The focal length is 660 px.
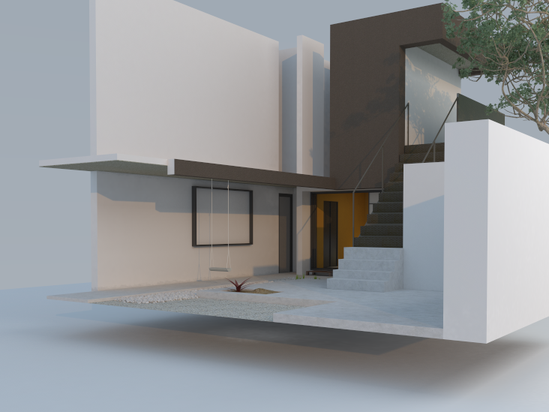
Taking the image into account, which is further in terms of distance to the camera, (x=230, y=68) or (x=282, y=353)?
(x=230, y=68)

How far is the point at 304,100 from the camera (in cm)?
1628

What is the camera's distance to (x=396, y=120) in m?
14.3

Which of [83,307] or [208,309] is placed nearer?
[208,309]

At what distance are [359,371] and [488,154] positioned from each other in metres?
3.30

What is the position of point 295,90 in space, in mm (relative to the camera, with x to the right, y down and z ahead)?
(561, -2976, 17315)

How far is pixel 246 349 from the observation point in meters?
10.0

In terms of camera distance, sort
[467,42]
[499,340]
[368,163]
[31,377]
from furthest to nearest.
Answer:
1. [368,163]
2. [467,42]
3. [499,340]
4. [31,377]

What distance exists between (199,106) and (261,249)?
3.81m

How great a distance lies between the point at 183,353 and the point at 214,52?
7.58 metres

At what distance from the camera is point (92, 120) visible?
12371 mm

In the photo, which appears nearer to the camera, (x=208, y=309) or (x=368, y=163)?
(x=208, y=309)

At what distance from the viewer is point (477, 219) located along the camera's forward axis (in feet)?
22.7

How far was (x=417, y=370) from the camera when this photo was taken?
27.7 feet

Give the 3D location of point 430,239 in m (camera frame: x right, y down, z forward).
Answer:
(2.73, 0.59, 11.50)

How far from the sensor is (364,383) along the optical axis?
7.74 m

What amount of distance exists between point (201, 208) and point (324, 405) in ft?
26.8

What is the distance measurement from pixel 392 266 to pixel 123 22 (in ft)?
22.3

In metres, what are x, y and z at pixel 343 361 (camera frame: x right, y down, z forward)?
(0.95, 2.16, 9.07)

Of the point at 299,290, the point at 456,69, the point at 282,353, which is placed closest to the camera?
the point at 282,353

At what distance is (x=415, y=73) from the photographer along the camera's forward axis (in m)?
15.0

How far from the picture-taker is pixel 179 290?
40.6 ft

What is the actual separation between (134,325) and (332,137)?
6.15 m
